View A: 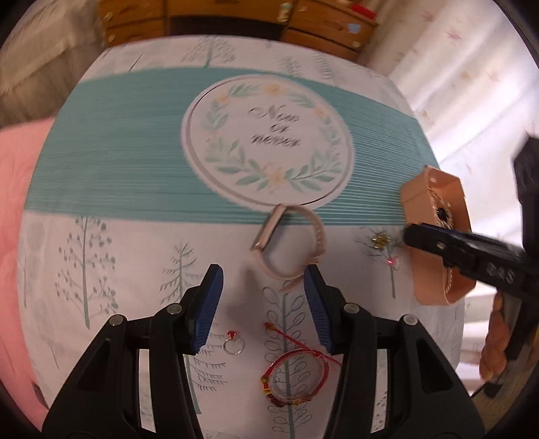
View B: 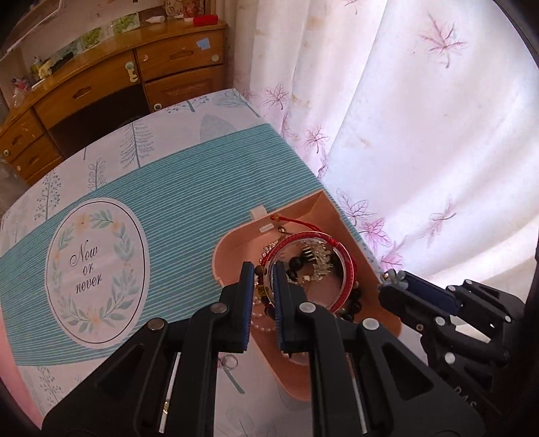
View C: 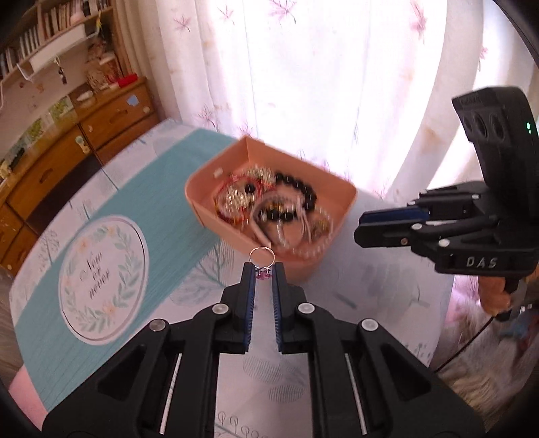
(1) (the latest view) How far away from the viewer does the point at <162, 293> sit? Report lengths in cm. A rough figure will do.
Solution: 21 cm
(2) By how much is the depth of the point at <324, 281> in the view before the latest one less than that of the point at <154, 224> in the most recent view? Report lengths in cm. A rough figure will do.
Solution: 6 cm
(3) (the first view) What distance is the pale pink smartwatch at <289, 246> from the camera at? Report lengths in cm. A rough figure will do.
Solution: 18 cm
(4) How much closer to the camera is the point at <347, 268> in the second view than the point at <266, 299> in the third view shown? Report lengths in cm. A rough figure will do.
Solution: 5 cm
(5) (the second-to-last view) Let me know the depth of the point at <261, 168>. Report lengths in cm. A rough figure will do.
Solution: 28 cm
